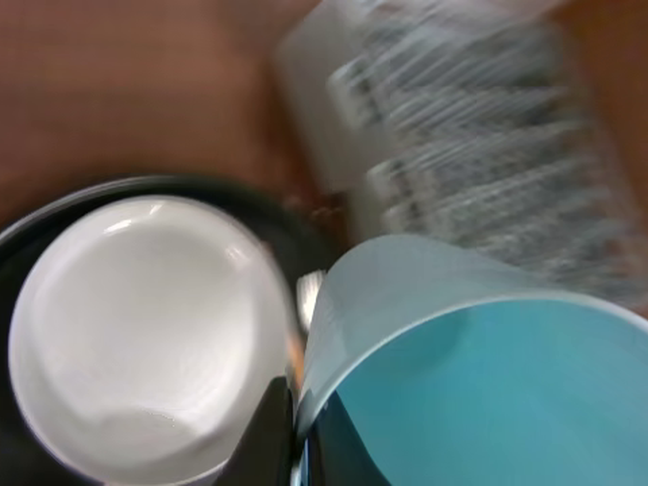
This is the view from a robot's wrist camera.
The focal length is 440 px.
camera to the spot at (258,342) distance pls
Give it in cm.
33.2
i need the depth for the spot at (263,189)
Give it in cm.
37.7
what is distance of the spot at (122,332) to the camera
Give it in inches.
10.8
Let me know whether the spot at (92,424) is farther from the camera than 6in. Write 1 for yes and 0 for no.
1
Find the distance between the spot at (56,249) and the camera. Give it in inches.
9.9
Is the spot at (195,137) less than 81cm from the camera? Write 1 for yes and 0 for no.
1
